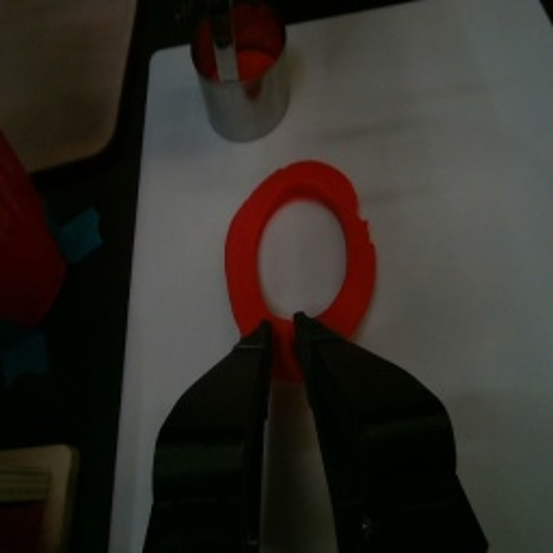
**how far away is the surface at x=132, y=424 from the surface at x=119, y=255
(Unit: m) No need to be exact. Reply in plain English.**
The distance from the surface at x=119, y=255 to the surface at x=132, y=424 is 0.07 metres.

**how far away is the surface at x=500, y=132 from the white cutting board at x=463, y=132
(Unit: m) No need to be exact. Reply in plain English.**
The distance from the white cutting board at x=463, y=132 to the surface at x=500, y=132 is 0.02 metres.

**how far away is the surface at x=11, y=208 from the surface at x=78, y=27
(Unit: m) No need to be exact. Reply in plain English.**
The distance from the surface at x=78, y=27 to the surface at x=11, y=208 is 0.19 metres.

**how far away is the surface at x=279, y=85 from the surface at x=7, y=383
(Unit: m) No need to be exact. Reply in plain English.**
The distance from the surface at x=7, y=383 to the surface at x=279, y=85 is 0.19 metres.

**which one is more distant the surface at x=11, y=208 or the white cutting board at x=463, y=132
Reply in plain English.**
Of the surface at x=11, y=208 and the white cutting board at x=463, y=132, the one farther from the camera is the white cutting board at x=463, y=132.

**Can you tell me which is farther away, the surface at x=78, y=27 or the surface at x=500, y=132? Reply in plain English.**
Of the surface at x=78, y=27 and the surface at x=500, y=132, the more distant from the viewpoint is the surface at x=78, y=27.

**Quick one: depth of the surface at x=132, y=424? (Unit: m) No need to be exact. Reply in plain English.**
Along the camera's viewing axis, the surface at x=132, y=424 is 0.16 metres out.

**How far back from the lens is the surface at x=119, y=255? (Unit: m) No need to be exact. Reply in plain English.**
The z-distance from the camera to the surface at x=119, y=255 is 0.19 metres.

